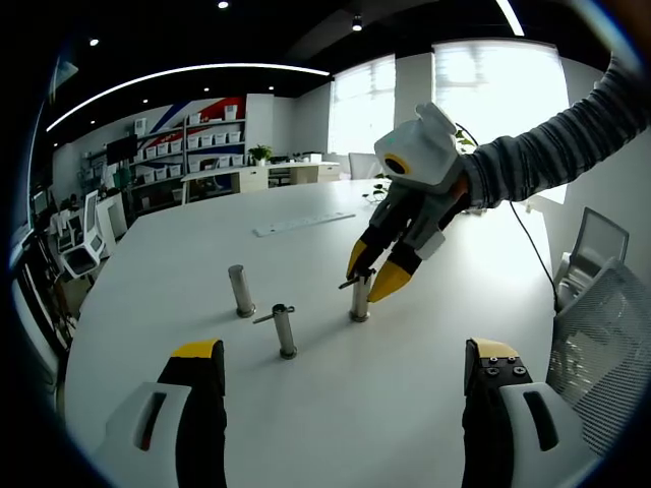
- point (292, 345) z distance from camera (cm): 19.4
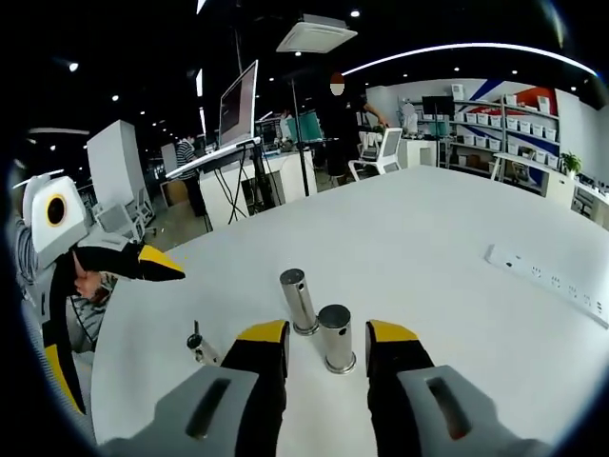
- point (239, 79) z distance from camera (cm): 47.5
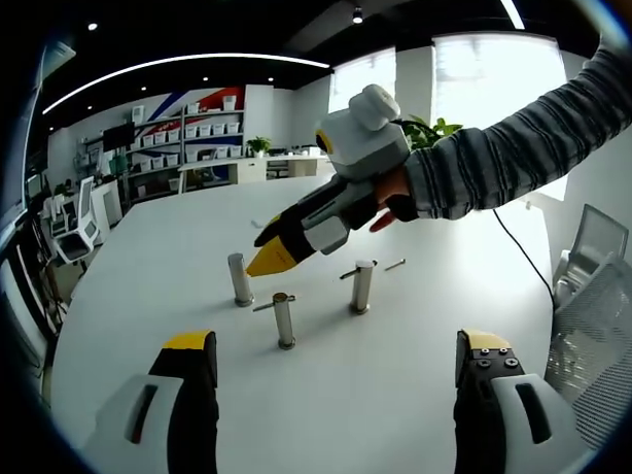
- point (359, 156) z distance from camera (cm): 16.5
